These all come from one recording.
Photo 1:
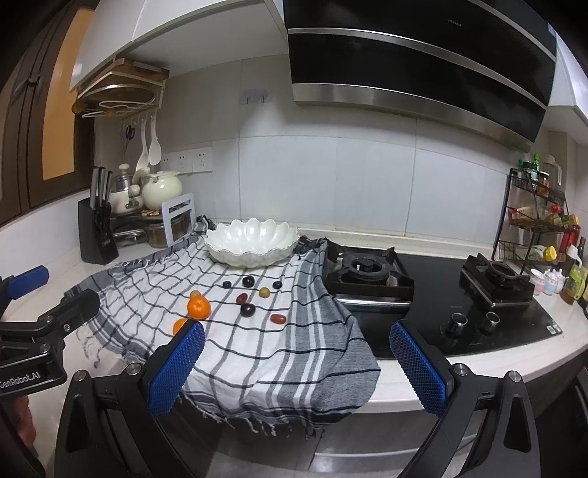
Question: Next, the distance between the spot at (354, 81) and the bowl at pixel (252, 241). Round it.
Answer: About 58 centimetres

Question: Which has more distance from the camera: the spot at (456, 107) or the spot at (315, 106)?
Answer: The spot at (315, 106)

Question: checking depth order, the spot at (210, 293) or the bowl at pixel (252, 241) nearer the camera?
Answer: The spot at (210, 293)

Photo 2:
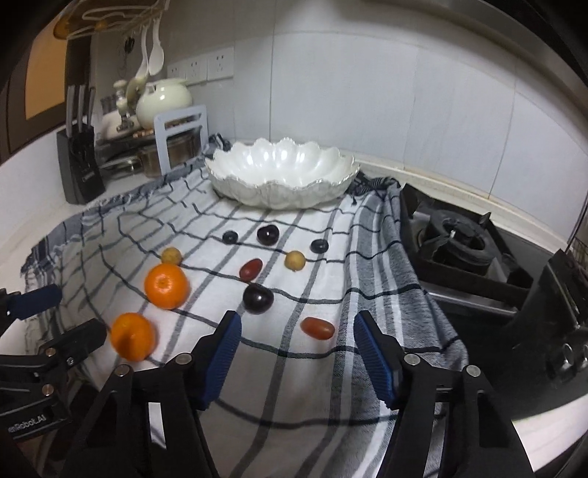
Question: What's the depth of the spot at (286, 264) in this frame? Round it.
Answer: About 26 centimetres

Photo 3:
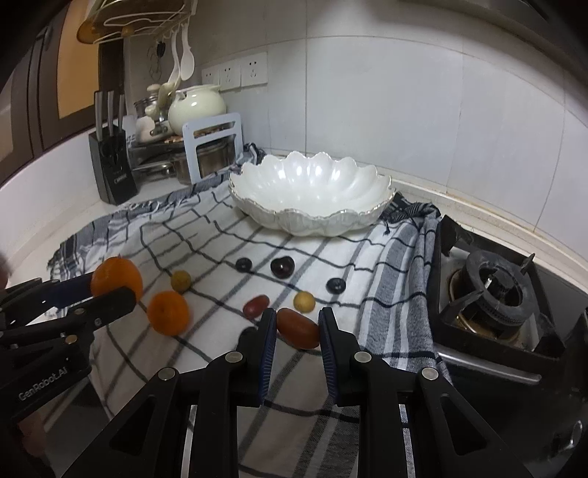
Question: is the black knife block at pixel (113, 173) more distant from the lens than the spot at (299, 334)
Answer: Yes

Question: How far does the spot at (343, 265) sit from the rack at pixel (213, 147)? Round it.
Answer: About 44 centimetres

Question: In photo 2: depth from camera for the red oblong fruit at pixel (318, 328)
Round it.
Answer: About 19 centimetres

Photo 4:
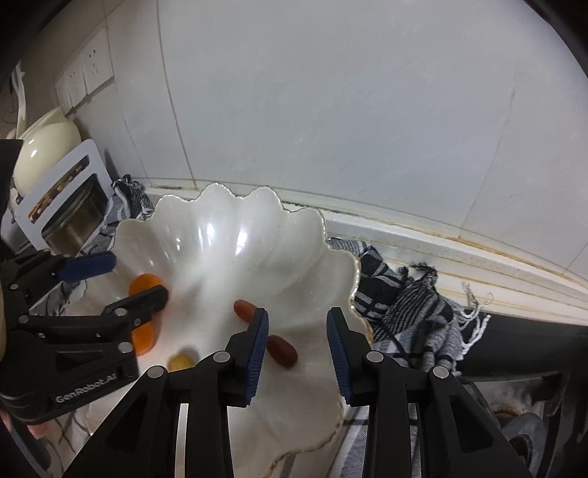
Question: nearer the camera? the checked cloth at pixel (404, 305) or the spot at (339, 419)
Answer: The spot at (339, 419)

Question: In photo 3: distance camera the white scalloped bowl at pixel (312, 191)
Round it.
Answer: About 45 centimetres

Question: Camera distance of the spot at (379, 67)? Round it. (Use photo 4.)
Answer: About 12 centimetres

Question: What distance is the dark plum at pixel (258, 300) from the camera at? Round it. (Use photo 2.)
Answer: About 20 centimetres

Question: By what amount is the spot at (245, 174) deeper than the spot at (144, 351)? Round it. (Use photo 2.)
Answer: About 30 centimetres

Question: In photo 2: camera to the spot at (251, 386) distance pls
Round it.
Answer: About 15 centimetres

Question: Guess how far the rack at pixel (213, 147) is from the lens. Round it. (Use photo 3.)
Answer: About 50 centimetres

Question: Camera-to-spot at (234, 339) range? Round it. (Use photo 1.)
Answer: About 36 centimetres

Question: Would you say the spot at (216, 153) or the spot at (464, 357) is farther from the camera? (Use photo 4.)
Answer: The spot at (216, 153)

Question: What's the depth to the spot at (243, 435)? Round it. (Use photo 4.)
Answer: About 13 centimetres

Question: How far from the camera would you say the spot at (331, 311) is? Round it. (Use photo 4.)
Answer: About 11 centimetres

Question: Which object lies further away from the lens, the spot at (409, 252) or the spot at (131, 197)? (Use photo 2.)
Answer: The spot at (131, 197)

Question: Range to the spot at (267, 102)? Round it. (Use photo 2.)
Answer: About 47 centimetres

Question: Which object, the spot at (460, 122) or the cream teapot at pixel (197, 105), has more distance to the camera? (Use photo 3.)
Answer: The cream teapot at pixel (197, 105)

